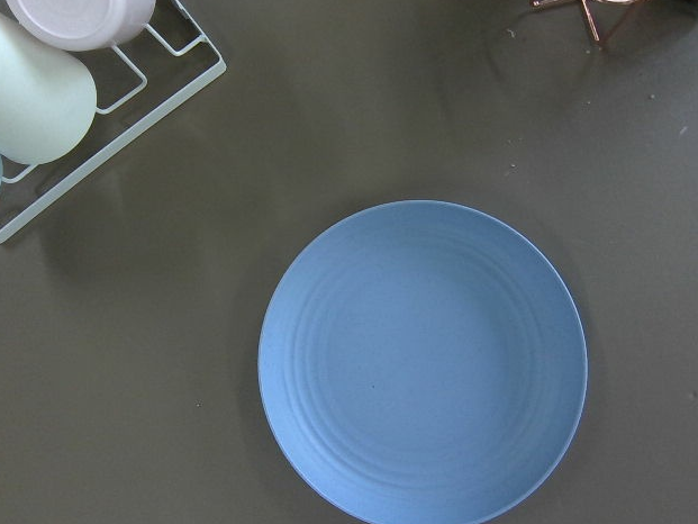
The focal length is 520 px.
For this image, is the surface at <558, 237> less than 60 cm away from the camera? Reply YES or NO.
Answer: YES
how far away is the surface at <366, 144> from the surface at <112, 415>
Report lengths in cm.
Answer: That's roughly 28.0 cm.
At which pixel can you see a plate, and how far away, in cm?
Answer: <423, 367>, 38.3 cm
